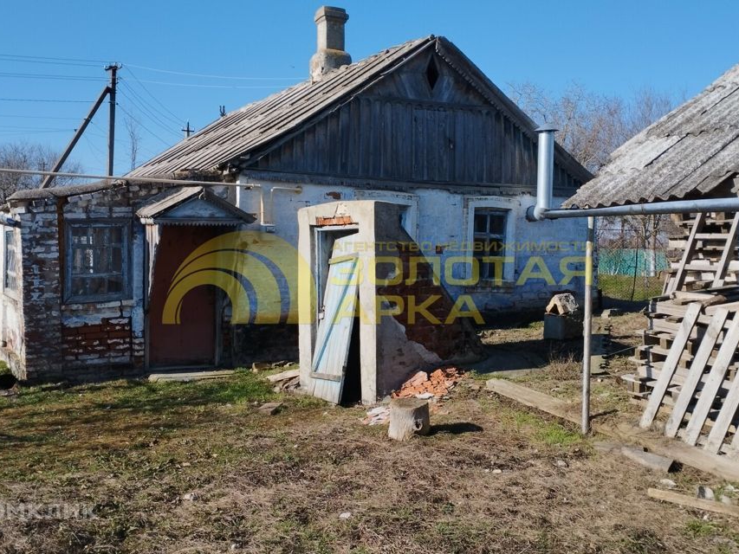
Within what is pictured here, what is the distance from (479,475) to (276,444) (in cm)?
206

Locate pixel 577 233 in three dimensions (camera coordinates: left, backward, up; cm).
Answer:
(-426, -1351, 90)

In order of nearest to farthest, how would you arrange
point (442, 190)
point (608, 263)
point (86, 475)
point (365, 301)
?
point (86, 475) → point (365, 301) → point (442, 190) → point (608, 263)

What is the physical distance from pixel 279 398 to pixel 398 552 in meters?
4.44

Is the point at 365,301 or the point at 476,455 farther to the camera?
the point at 365,301

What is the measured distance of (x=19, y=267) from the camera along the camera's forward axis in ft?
29.4

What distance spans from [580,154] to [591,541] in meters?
29.1

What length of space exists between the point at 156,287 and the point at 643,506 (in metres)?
7.59

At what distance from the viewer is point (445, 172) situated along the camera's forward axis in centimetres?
1222

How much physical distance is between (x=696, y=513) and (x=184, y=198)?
711 cm

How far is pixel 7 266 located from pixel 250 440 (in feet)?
21.4

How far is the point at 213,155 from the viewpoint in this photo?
11080 mm

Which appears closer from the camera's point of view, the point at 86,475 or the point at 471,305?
the point at 86,475

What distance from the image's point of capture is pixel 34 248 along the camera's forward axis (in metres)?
8.94

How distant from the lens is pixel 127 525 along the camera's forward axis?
4.57m

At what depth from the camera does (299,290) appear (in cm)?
875

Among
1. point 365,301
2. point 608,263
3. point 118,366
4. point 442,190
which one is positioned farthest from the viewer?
point 608,263

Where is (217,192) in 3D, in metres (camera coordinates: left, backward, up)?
(2.30, -10.10, 1.29)

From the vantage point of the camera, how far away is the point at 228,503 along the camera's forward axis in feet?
16.1

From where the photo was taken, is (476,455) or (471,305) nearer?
(476,455)

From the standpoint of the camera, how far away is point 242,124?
13534 mm

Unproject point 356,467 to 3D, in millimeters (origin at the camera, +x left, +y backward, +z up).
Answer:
(110, -5631, -1624)

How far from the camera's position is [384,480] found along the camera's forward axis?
530cm
